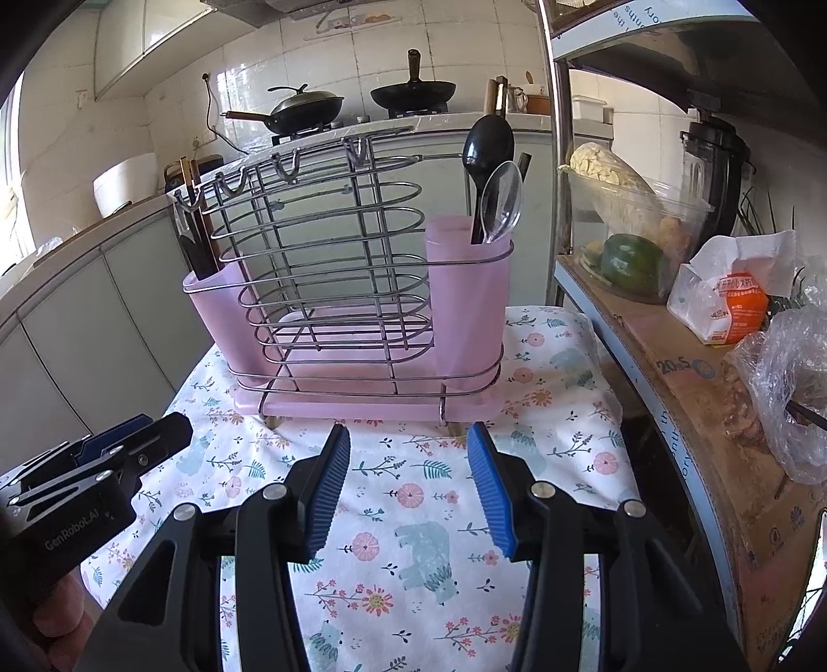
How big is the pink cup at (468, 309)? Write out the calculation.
Real size ≈ 13.0 cm
Edge pixels: (468, 216), (468, 391)
Size in the image = 391 − 216 = 175 px
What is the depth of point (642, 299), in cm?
34.2
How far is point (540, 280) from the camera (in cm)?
102.7
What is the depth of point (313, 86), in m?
1.011
